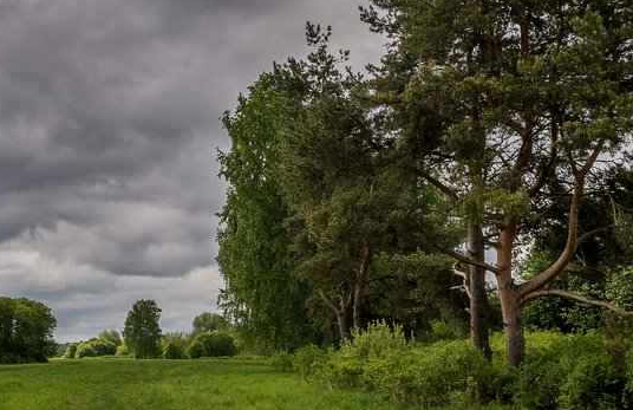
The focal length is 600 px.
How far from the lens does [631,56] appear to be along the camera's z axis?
15.8m

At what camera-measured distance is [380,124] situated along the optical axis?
2003cm

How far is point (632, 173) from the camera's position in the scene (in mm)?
17312

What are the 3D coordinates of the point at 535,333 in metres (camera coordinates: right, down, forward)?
(10.95, 6.40, 29.62)

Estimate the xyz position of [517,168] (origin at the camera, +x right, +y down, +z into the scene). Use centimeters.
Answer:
(621, -113, 1832)

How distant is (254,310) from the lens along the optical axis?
132 ft

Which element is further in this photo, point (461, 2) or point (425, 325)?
point (425, 325)

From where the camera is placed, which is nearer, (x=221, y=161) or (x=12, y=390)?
(x=12, y=390)

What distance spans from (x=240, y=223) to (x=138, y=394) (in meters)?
15.3

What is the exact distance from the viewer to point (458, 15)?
1723cm

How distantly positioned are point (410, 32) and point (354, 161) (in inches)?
177

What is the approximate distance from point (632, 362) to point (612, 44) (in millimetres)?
8030

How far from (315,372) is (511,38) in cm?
1753

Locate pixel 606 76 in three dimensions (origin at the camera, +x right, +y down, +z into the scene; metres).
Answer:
(7.51, -3.33, 15.39)

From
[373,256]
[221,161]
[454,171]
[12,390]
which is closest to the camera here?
[454,171]

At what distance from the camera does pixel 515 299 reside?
18.4 metres

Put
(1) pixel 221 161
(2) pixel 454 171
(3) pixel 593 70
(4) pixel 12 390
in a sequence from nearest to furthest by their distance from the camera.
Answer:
(3) pixel 593 70 < (2) pixel 454 171 < (4) pixel 12 390 < (1) pixel 221 161

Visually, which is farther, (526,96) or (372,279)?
(372,279)

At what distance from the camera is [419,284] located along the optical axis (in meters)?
26.8

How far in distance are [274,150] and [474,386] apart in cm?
2336

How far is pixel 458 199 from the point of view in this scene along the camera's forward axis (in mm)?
17409

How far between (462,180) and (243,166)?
2500cm

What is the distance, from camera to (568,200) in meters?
18.6
